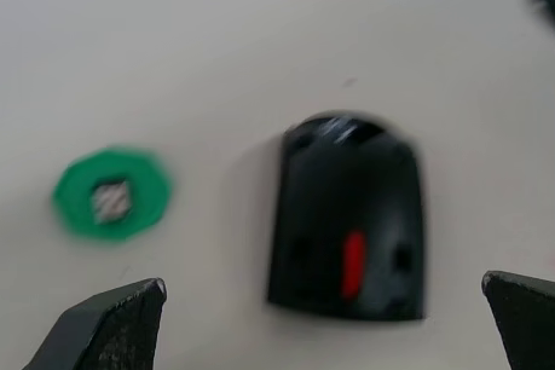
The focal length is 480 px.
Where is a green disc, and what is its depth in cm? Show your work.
Pixel: (110, 192)
Edge pixels: (62, 219), (164, 168)
Size in pixels = sqrt((164 - 62)^2 + (219 - 168)^2) = 114 px
Actual size: about 4.6 cm
Depth = focal length * actual size / size in pixels = 480 * 4.6 / 114 = 19.4 cm
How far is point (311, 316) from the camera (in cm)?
16.2
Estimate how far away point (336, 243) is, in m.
0.169
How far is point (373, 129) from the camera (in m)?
0.200
